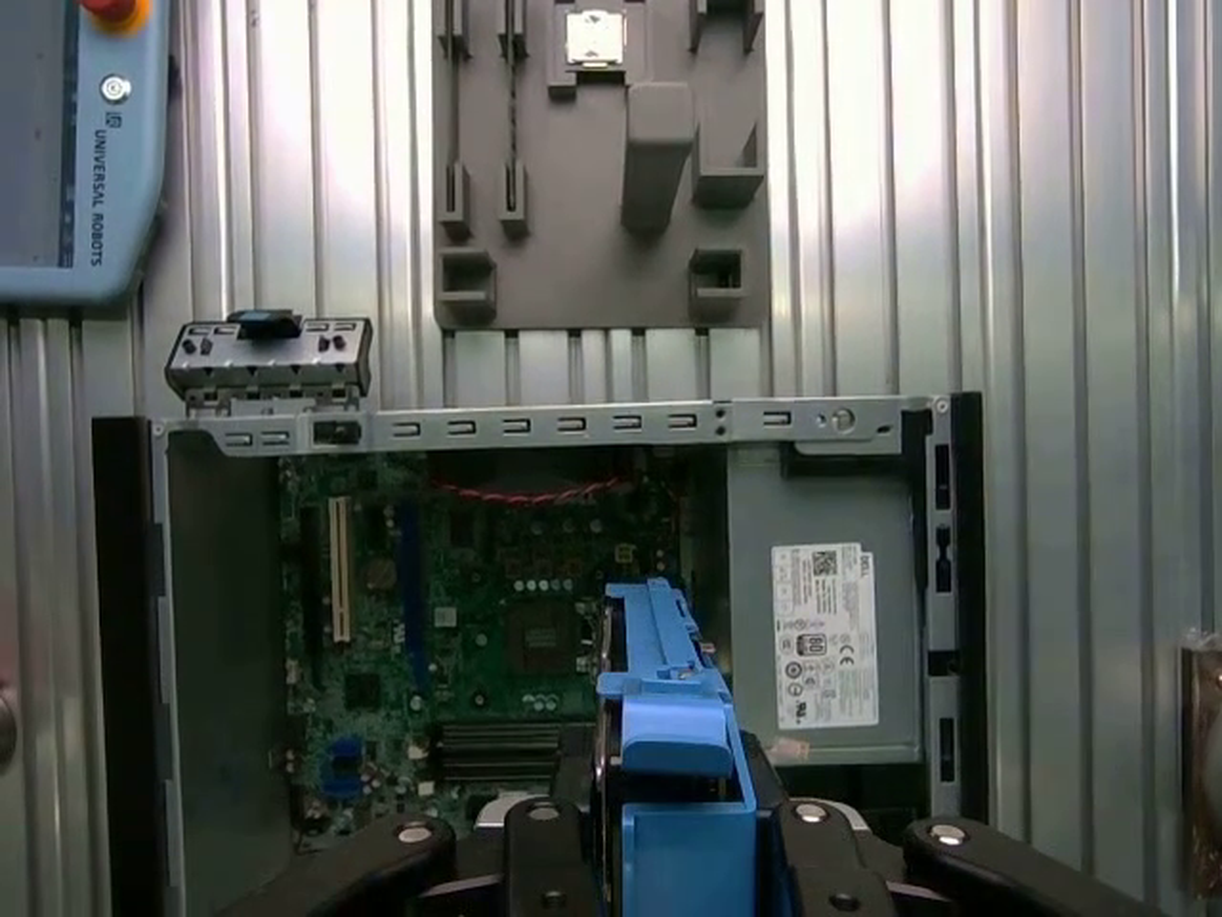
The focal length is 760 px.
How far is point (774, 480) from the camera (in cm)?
31.6
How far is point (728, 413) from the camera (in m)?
0.30
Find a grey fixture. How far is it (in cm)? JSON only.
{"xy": [594, 172], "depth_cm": 46.5}
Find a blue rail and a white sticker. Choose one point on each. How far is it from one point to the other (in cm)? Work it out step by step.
Blue rail: pixel (663, 698), depth ≈ 13.2 cm
White sticker: pixel (821, 612), depth ≈ 31.7 cm
Offset in the image plane ≈ 8.2 cm
Depth offset = 31.7 - 13.2 = 18.5 cm
Total distance = √(offset in the image plane² + depth offset²) = √(8.2² + 18.5²) = 20.2 cm
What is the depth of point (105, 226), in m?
0.44
